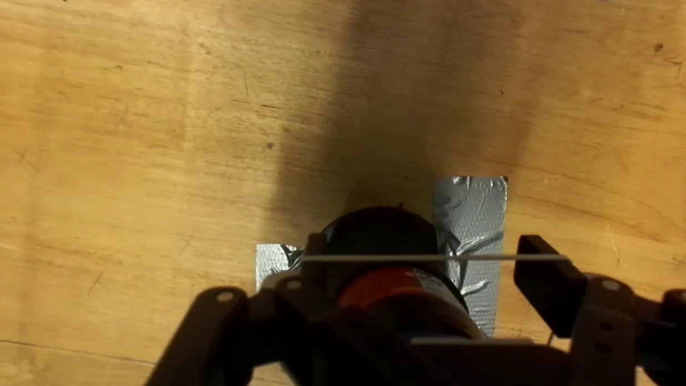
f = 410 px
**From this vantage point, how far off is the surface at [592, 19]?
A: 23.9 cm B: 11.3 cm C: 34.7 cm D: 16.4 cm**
A

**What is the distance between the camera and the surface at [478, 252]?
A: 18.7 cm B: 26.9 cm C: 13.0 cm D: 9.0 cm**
B

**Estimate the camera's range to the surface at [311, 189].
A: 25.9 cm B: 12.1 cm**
A

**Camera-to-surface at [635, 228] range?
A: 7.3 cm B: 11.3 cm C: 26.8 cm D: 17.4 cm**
C

